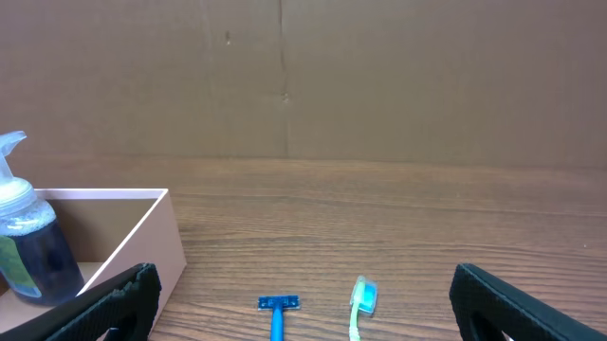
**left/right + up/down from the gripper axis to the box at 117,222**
8.0 in left / 4.8 in down

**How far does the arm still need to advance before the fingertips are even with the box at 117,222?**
8.2 in

